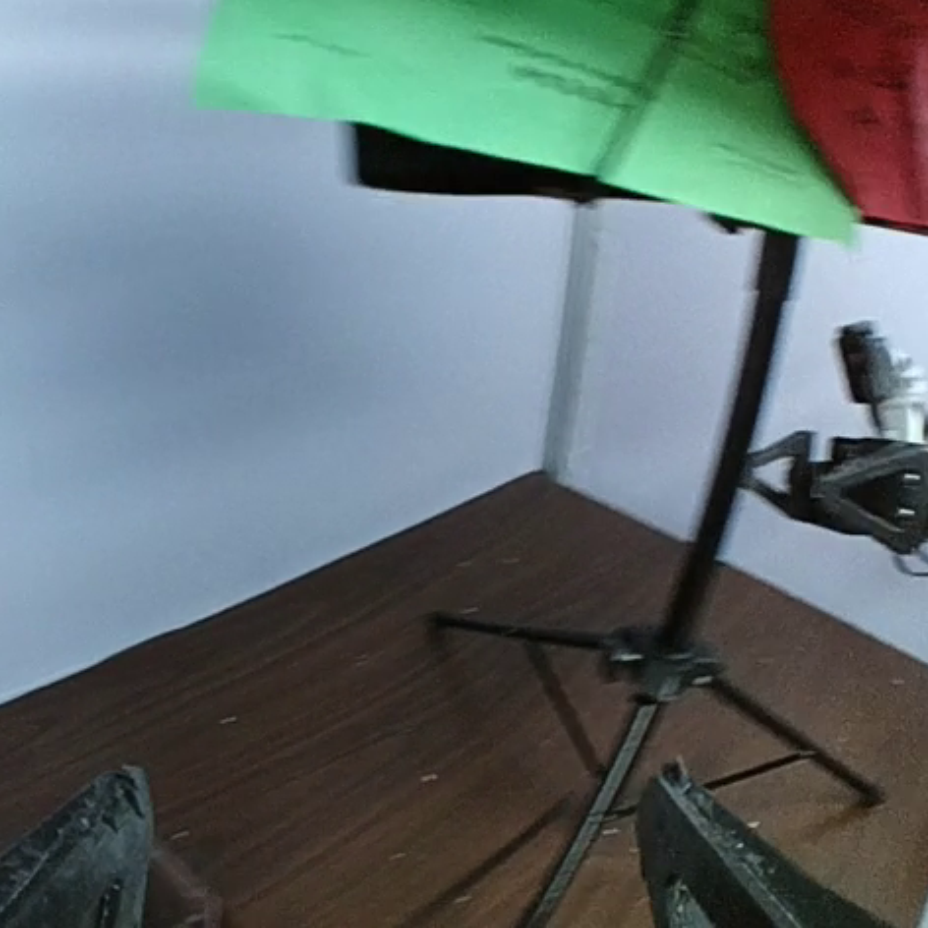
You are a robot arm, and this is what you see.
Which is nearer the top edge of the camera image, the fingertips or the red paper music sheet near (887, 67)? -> the red paper music sheet near (887, 67)
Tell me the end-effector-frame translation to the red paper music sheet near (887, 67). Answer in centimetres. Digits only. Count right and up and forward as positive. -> (14.0, 13.9, 10.3)
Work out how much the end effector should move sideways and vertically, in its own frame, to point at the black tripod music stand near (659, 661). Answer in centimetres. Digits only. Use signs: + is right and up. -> (15.0, -15.4)
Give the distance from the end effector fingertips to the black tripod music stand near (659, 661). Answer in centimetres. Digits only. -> 29.9
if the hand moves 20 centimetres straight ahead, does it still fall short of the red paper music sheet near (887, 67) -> no
